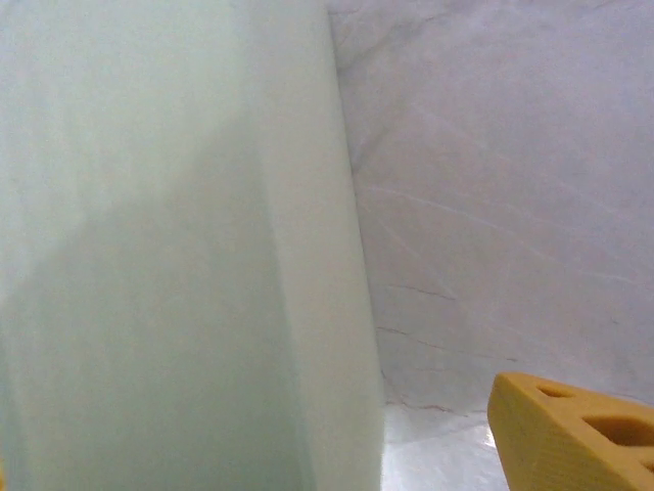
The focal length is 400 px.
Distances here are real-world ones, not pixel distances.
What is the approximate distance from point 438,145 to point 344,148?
0.102ft

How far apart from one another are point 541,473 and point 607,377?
0.047 metres

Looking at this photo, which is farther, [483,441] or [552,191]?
[483,441]

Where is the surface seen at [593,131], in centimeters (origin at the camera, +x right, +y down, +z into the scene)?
(6.6, -2.8, 9.7)

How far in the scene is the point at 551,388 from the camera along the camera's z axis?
0.080 m

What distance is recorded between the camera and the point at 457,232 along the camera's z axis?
12.3cm

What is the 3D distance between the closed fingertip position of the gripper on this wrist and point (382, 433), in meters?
0.067

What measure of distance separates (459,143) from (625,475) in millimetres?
89

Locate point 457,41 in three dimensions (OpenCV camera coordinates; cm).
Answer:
(3.9, -5.9, 11.4)

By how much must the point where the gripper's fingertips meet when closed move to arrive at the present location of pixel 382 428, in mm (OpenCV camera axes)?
(21, 31, 54)

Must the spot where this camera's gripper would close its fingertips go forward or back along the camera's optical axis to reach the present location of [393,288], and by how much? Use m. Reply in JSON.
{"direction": "forward", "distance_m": 0.048}

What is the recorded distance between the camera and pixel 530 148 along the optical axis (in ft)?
0.350

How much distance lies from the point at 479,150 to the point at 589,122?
0.027 m

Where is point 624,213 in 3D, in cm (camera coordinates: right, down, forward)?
(7.3, -0.8, 9.6)

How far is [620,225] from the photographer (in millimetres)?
97

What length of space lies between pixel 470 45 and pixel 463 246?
0.188 feet

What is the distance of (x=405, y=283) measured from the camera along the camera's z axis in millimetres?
137

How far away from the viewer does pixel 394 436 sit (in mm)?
150

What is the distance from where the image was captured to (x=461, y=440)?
0.435 ft

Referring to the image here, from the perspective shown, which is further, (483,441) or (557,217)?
(483,441)

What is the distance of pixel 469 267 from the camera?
0.401 ft

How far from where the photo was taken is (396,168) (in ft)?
0.434

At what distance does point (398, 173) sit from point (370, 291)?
0.142ft

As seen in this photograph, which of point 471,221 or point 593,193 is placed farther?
point 471,221

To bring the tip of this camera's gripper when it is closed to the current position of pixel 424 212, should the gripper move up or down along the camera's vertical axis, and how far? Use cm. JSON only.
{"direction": "up", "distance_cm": 4.6}
